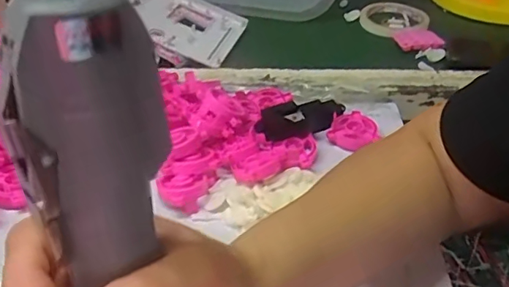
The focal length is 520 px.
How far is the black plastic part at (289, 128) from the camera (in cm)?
55.6
